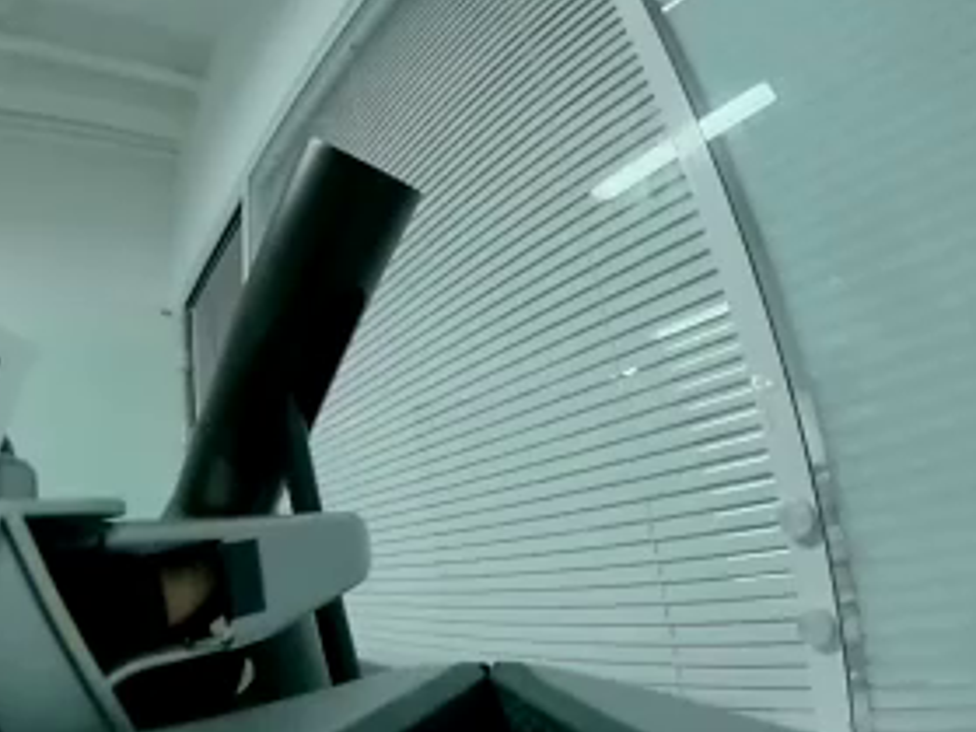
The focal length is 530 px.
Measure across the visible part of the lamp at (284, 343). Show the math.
Actual size ≈ 4.3 cm
Endpoints: (233, 320), (338, 368)
Apparent size = √((338 − 233)² + (368 − 320)²) = 115 px
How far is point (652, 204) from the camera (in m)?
0.538
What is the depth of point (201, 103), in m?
2.067
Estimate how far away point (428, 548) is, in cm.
81.1
